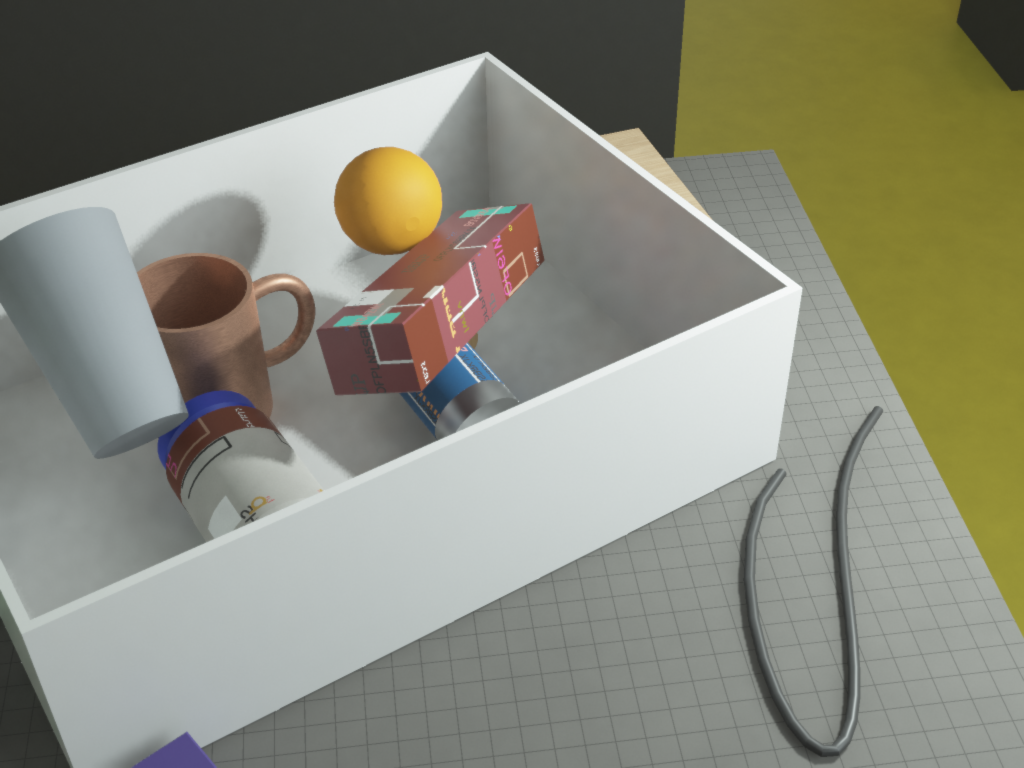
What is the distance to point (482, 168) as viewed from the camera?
93.8 centimetres

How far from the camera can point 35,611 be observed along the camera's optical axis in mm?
699

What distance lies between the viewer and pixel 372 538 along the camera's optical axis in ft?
2.049

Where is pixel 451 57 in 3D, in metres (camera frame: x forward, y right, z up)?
(1.308, -0.057, 0.307)

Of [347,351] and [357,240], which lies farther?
[357,240]

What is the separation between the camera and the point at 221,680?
2.041 feet

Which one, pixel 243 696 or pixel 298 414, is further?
pixel 298 414

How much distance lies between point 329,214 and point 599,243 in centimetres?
17.6

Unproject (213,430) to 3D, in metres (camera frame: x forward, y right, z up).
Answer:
(0.707, -0.152, -0.024)

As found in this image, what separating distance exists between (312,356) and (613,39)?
0.604 metres

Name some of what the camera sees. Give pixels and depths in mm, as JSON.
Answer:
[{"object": "box", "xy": [430, 302], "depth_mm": 689}]

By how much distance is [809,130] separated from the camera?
276.5 cm

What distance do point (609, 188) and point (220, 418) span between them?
0.266m

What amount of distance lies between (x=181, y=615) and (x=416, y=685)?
0.134 metres

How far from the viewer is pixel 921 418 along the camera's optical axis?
2127 millimetres

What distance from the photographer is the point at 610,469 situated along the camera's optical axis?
2.284ft

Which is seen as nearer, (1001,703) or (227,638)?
(227,638)

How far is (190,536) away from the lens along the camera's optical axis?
736mm
